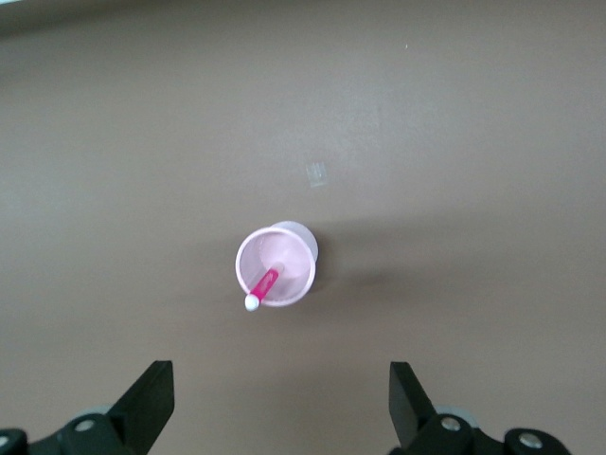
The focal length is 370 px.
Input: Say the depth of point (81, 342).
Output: Depth: 574 millimetres.
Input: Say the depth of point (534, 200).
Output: Depth: 461 millimetres.
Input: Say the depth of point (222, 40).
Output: Depth: 473 millimetres.
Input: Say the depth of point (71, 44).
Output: Depth: 496 millimetres.
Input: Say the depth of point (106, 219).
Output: Depth: 533 millimetres.
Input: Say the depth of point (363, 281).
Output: Depth: 505 millimetres.
